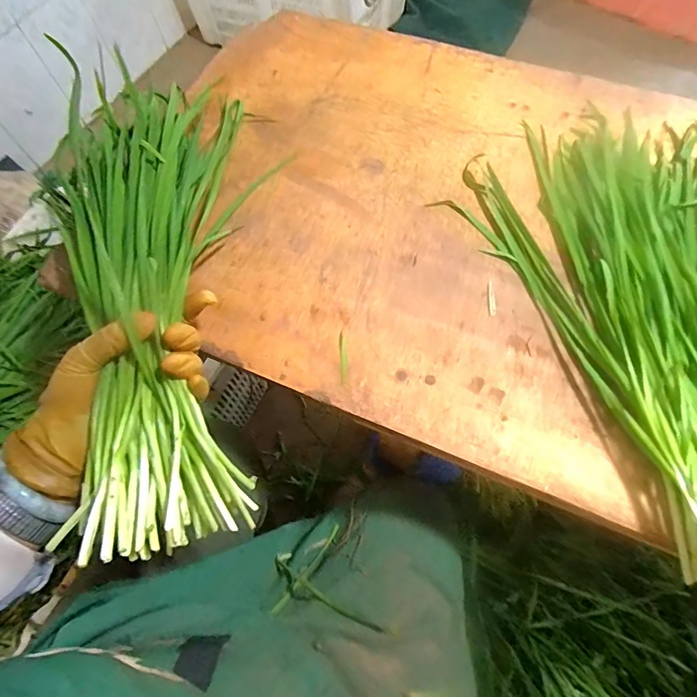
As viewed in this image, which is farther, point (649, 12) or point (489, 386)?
point (649, 12)

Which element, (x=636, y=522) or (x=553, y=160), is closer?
(x=636, y=522)

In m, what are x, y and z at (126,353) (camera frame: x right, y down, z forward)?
(-0.154, 0.004, 0.314)

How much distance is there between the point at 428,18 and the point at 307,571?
1.67 metres

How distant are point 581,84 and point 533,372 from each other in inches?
14.12

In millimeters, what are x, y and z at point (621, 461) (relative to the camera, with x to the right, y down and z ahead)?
(202, 84, 333)

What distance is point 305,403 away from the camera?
3.348 feet

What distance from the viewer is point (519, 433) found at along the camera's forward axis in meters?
0.35

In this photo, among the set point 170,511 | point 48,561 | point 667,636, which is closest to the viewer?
point 170,511

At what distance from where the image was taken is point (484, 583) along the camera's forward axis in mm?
664

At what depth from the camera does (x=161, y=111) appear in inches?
16.48

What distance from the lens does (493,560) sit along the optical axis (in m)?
0.69

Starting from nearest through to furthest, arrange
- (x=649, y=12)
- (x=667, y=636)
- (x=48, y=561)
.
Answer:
1. (x=48, y=561)
2. (x=667, y=636)
3. (x=649, y=12)

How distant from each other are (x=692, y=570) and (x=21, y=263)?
3.050ft

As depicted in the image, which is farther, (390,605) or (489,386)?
(390,605)

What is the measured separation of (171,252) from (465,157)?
308 millimetres

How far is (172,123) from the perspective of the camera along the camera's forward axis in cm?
40.4

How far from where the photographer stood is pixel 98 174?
1.267ft

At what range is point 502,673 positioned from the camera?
1.846 ft

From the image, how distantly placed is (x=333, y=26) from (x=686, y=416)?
0.59 meters

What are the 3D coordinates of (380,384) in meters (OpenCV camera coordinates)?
(0.026, 0.030, 0.369)

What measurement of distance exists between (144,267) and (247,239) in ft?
0.41

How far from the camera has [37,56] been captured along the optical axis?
118.6cm
